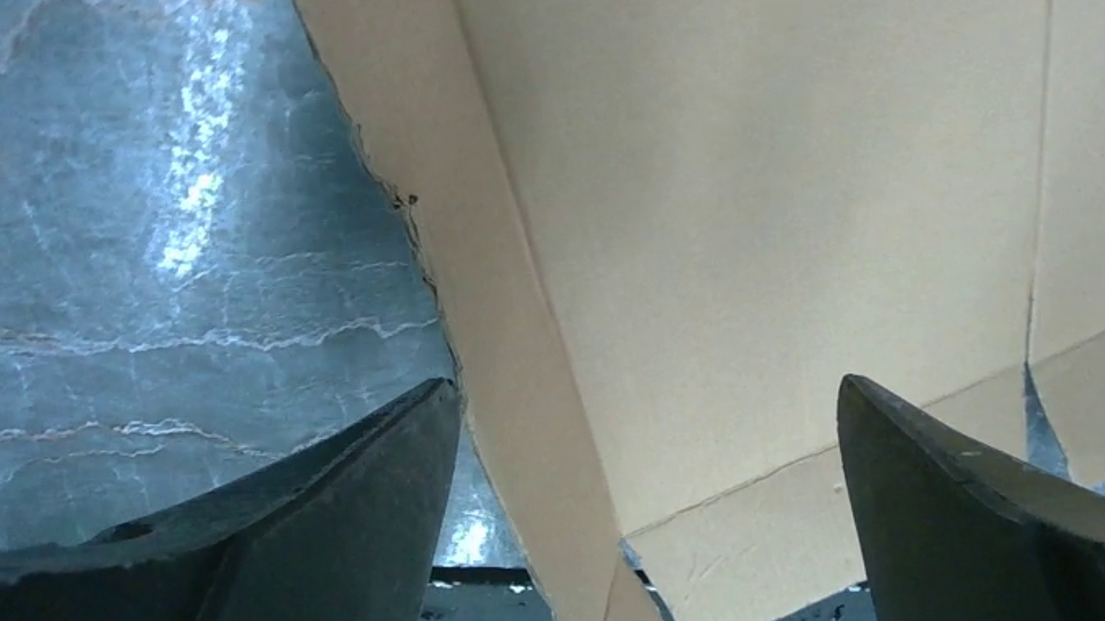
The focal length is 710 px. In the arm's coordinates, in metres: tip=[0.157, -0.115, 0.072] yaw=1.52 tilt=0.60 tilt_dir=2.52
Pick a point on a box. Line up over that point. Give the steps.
Box: at (752, 136)
Going straight down, the gripper lands at: (566, 290)
Offset right in the image ≈ 0.058 m
Offset up in the image ≈ 0.041 m
Image right, in the arm's axes = (cos(yaw), sin(yaw)) = (cos(1.52), sin(1.52)) = (0.051, 0.999)
Image up, in the arm's axes = (-sin(yaw), cos(yaw)) = (-0.999, 0.051)
Move = offset right × image right + offset up × image up = 0.058 × (0.051, 0.999) + 0.041 × (-0.999, 0.051) = (-0.038, 0.060) m
New position = tip + move = (0.157, -0.115) + (-0.038, 0.060) = (0.119, -0.055) m
Distance to move = √((-0.038)² + 0.060²) = 0.071 m
Lined up before moving (within 0.02 m)? 0.071 ≥ 0.02, so no
